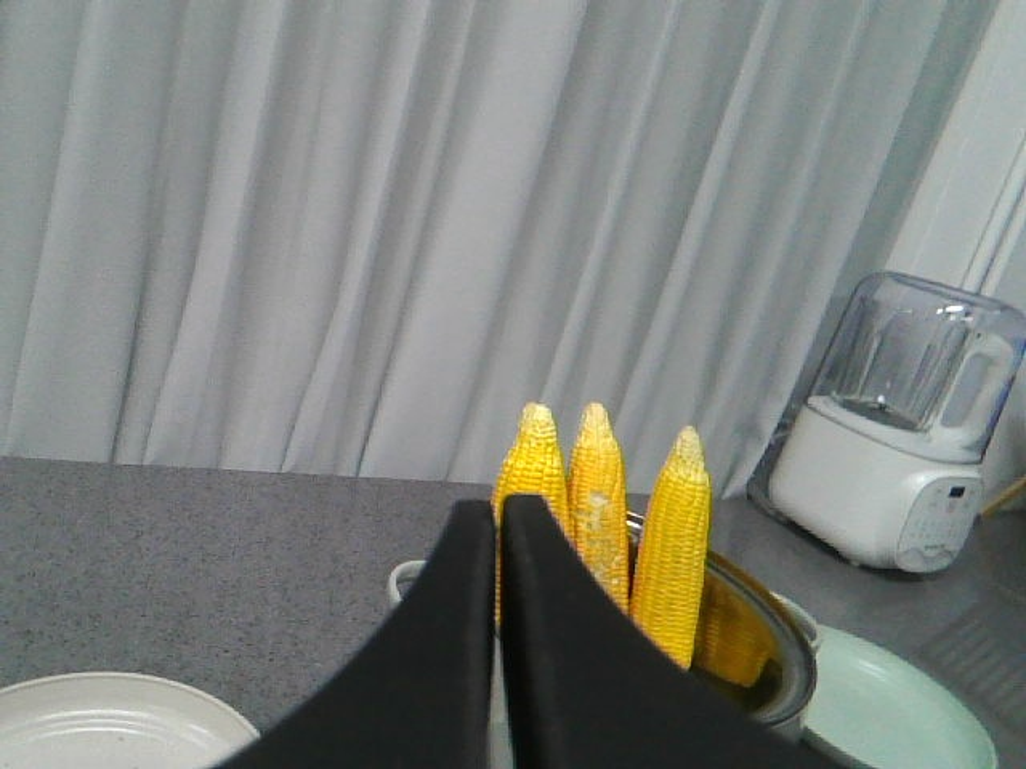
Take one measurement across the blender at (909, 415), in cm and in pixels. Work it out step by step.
Actual size ≈ 37.1 cm
Edge pixels: (840, 553), (972, 293)
Size in the image = √((972 − 840)² + (553 − 293)²) = 292 px
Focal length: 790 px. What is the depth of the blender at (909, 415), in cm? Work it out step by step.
Distance = focal length × actual size / size in the image = 790 × 37.1 / 292 = 100.4 cm
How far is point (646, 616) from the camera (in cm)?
56.2
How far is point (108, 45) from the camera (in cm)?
64.0
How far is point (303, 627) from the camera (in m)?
0.61
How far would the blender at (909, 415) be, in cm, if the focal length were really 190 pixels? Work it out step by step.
Distance = focal length × actual size / size in the image = 190 × 37.1 / 292 = 24.1 cm
